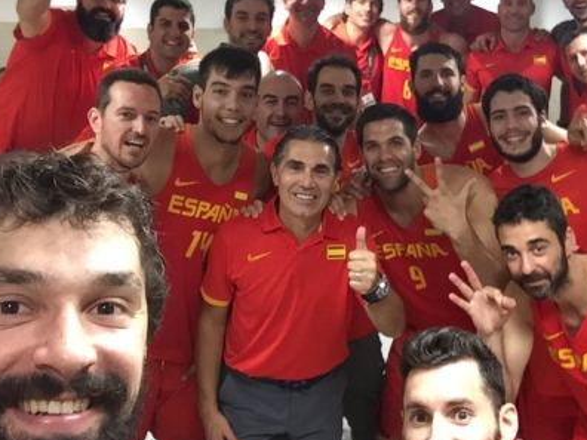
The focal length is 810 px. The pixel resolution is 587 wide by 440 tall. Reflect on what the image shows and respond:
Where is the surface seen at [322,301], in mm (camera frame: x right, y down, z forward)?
(100, 280, 2788)

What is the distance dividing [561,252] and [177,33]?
235 centimetres

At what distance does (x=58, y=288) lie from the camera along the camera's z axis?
1.09 meters

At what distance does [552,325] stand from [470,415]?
65 centimetres

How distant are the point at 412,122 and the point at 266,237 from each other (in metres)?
0.78

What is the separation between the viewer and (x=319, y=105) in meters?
3.66

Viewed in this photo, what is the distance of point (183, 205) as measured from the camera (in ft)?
9.74

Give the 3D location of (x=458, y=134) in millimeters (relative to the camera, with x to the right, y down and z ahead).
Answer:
(753, -392, 3666)

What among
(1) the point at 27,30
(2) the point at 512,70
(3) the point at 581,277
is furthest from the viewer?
(2) the point at 512,70

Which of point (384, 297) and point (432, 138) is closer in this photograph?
point (384, 297)

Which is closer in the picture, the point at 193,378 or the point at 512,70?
the point at 193,378

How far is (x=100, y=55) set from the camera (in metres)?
3.85

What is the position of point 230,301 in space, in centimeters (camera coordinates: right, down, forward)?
(-22, 29, 288)

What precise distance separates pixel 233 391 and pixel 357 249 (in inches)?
27.9

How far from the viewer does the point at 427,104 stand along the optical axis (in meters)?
3.70

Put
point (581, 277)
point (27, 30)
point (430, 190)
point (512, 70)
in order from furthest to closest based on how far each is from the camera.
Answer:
point (512, 70), point (27, 30), point (430, 190), point (581, 277)

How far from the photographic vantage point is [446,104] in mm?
3658

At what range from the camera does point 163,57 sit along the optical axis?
406 cm

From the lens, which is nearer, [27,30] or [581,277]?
[581,277]

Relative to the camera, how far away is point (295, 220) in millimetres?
2826

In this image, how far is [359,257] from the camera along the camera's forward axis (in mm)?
2574

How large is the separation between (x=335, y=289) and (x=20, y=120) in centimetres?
171

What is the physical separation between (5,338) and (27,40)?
2.77 metres
